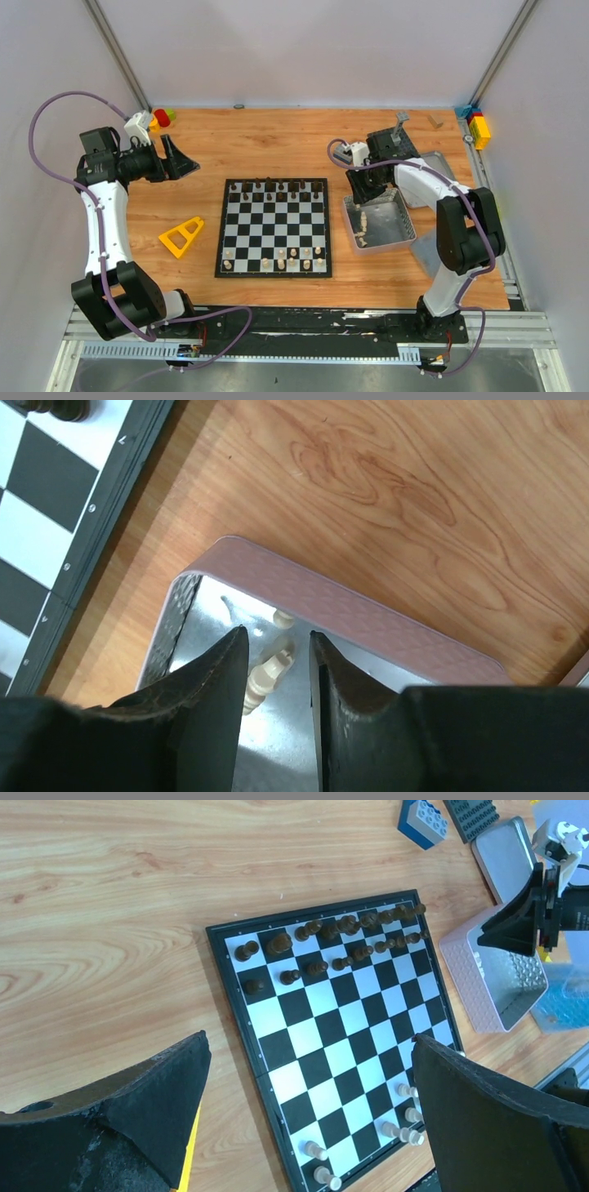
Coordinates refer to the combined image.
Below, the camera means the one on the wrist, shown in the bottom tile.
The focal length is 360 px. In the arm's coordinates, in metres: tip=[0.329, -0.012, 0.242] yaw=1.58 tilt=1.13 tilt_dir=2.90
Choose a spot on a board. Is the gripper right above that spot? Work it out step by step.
Board: pixel (336, 1038)
Going straight down, the gripper lands at: (198, 1051)
Gap right in the picture: about 0.151 m
Gap up in the picture: about 0.020 m
Picture right, in the arm's axes = (cos(yaw), sin(yaw)) = (cos(1.58), sin(1.58)) = (-0.009, 1.000)
Picture up, in the arm's axes = (-sin(yaw), cos(yaw)) = (-1.000, -0.009)
Move = gap right * picture right + gap up * picture up = 0.151 * (-0.009, 1.000) + 0.020 * (-1.000, -0.009) = (-0.021, 0.151) m
Target = tip + move = (0.329, -0.012) + (-0.021, 0.151) = (0.308, 0.139) m
Length of the move = sqrt((-0.021)^2 + 0.151^2) = 0.152 m
Lined up (within 0.02 m)? 0.152 >= 0.02, so no
